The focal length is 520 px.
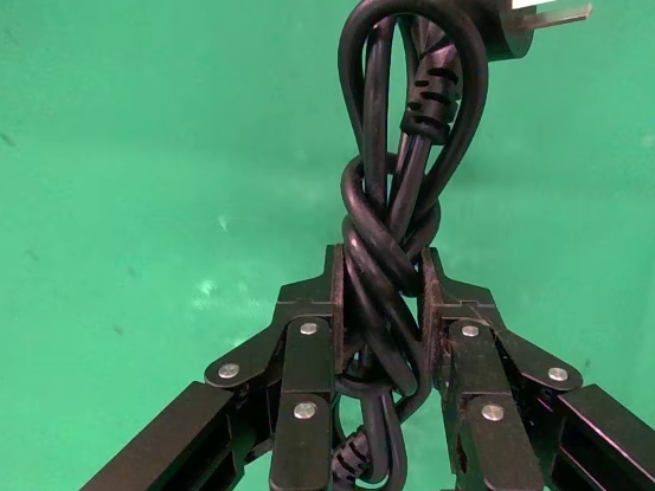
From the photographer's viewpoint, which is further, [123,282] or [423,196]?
[123,282]

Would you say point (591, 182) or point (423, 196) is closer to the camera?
point (423, 196)

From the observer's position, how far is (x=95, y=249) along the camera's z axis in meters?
0.25

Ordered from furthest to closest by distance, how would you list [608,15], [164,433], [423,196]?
[608,15] > [423,196] > [164,433]

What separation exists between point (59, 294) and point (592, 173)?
251 millimetres

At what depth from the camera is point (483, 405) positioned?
97 mm

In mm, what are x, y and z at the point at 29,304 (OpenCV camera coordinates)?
(-143, 29, 252)

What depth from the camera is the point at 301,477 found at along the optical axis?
82 mm

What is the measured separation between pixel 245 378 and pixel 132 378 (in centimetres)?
16.7

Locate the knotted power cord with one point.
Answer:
(387,227)

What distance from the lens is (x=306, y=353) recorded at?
11.2 cm

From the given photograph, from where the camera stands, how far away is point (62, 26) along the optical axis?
0.24 meters

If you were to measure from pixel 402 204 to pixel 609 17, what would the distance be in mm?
148

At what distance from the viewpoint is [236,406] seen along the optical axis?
105 millimetres

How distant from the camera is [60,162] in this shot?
24.3 cm

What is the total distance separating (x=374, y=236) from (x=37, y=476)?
233 millimetres

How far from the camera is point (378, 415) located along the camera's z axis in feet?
0.50

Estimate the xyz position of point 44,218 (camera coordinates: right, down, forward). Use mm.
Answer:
(-132, -13, 247)
